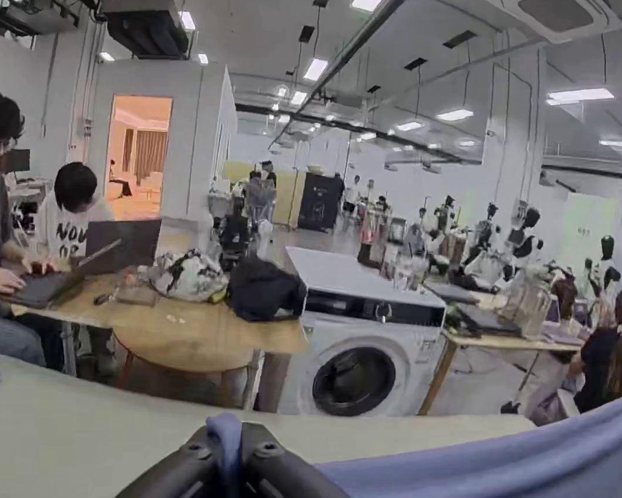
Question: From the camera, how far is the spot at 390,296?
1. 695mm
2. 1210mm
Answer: 2. 1210mm

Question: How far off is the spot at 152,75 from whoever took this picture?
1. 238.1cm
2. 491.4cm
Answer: 2. 491.4cm

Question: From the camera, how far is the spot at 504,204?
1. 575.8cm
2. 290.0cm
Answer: 1. 575.8cm

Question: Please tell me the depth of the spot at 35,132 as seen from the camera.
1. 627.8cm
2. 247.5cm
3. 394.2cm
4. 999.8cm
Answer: 3. 394.2cm

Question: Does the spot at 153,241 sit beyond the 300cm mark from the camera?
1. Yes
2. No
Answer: 2. No

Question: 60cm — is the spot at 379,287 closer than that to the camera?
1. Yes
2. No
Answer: 2. No

